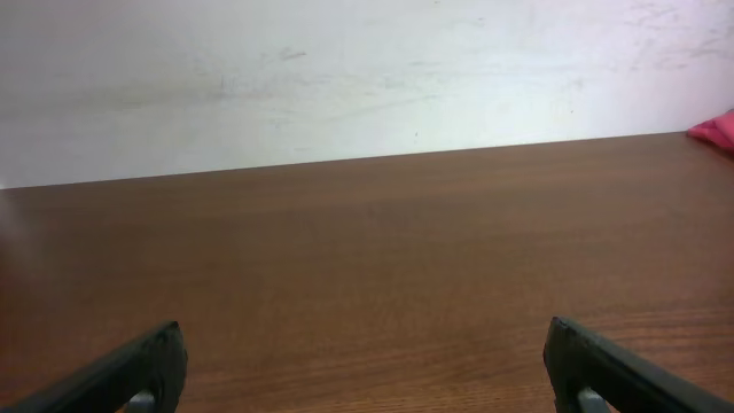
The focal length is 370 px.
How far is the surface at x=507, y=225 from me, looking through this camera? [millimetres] 433 millimetres, roughly.
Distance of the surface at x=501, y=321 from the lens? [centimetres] Looks like 31.0 centimetres.
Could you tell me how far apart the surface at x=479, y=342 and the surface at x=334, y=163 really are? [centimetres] Estimated: 39.6 centimetres.
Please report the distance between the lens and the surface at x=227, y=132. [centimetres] Roughly 58.5 centimetres.
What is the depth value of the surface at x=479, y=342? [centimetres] The camera is 29.4 centimetres from the surface at x=479, y=342.
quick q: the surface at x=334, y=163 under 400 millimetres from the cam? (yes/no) no
